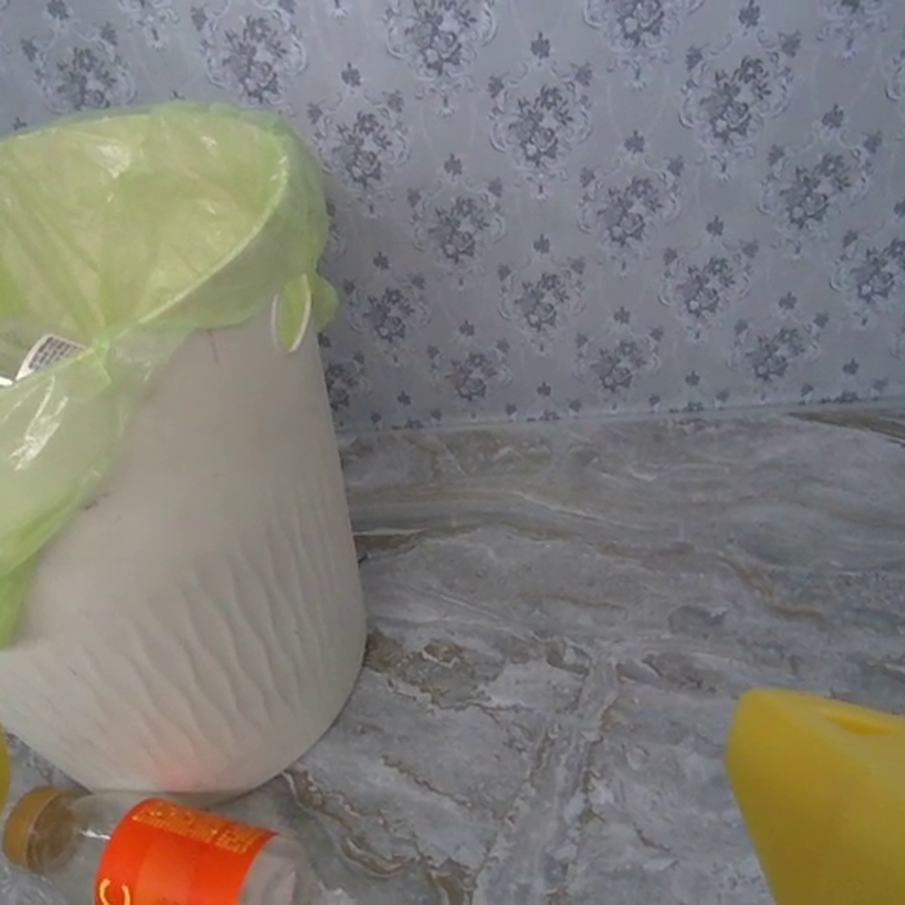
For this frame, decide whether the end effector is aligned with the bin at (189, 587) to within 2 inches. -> No.
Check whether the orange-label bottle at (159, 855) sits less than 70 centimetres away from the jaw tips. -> Yes.
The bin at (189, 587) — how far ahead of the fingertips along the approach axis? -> 16.8 centimetres.
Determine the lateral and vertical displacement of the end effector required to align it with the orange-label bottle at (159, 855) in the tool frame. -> Left 9.2 centimetres, then down 23.9 centimetres.
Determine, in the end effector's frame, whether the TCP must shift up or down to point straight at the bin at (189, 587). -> Down.
